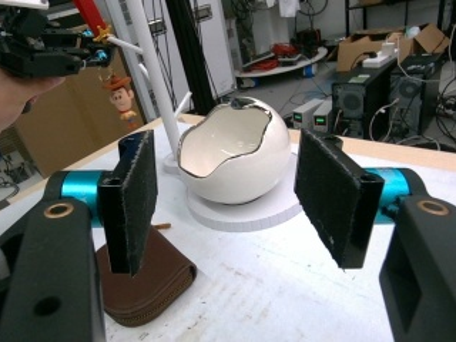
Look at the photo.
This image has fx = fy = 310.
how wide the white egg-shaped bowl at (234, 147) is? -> Close to 5.0 inches.
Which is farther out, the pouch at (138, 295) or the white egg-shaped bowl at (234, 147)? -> The white egg-shaped bowl, I'd say.
